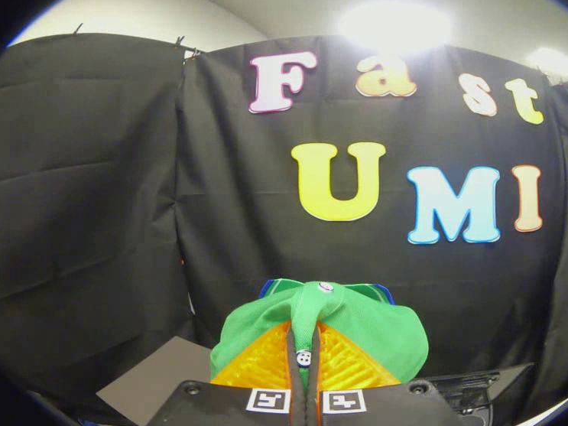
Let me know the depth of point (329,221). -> 865mm
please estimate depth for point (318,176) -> 865mm
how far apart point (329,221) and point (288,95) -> 564mm
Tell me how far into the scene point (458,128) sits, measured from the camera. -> 698mm
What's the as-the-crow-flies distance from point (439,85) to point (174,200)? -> 1153mm
